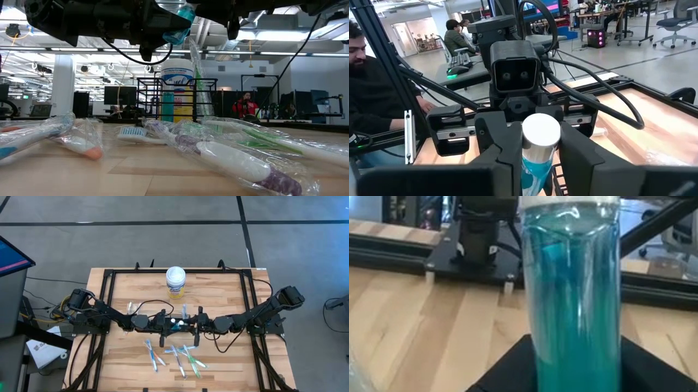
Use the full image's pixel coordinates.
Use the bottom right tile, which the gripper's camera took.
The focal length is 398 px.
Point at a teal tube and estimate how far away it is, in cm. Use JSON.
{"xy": [572, 277], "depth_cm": 8.0}
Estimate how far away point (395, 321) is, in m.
0.435
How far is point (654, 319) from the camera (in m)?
0.529
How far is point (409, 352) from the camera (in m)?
0.389
